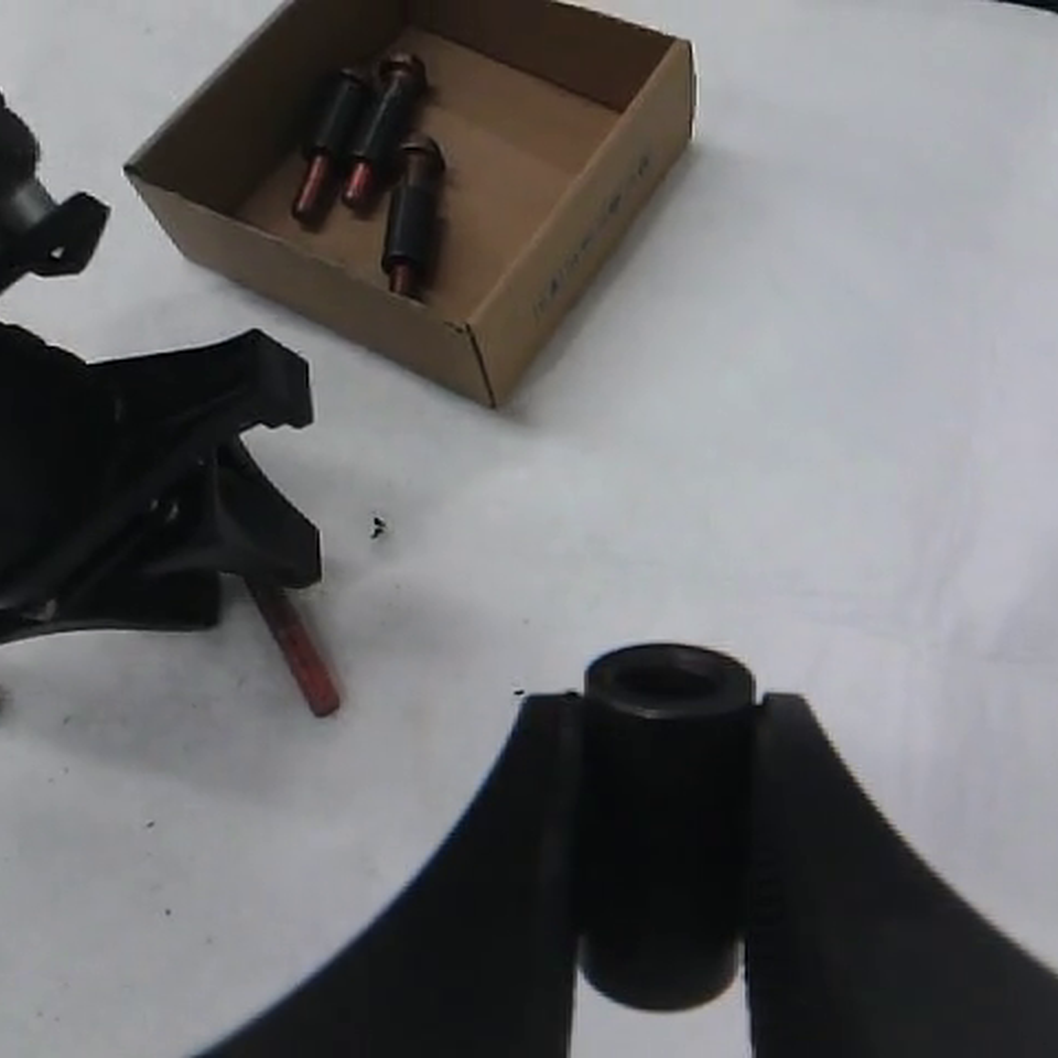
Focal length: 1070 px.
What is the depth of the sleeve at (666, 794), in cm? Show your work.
True size ≈ 3.7 cm
Edge pixels: (657, 1011), (673, 645)
Size in the image = √((673 - 657)² + (1011 - 645)²) = 366 px
Distance from the camera = focal length · true size / size in the image = 1070 · 3.7 / 366 = 10.8 cm
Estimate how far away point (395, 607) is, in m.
0.37
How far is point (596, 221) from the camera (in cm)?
40.7
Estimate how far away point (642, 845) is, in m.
0.10
